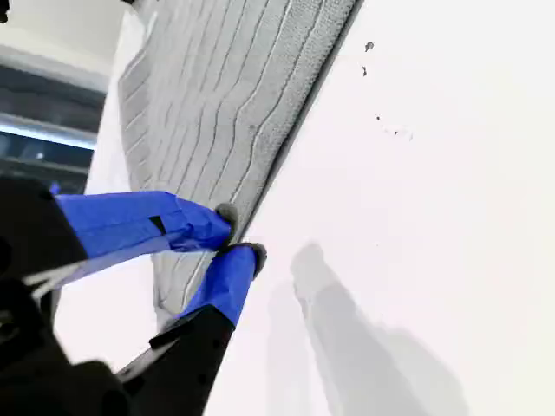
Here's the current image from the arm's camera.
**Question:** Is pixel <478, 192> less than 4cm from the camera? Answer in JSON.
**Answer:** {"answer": false}

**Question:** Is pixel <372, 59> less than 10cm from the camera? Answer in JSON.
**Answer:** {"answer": false}

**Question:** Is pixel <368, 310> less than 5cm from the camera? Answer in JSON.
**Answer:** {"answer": false}

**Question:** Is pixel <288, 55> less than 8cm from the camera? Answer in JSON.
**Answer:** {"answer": false}

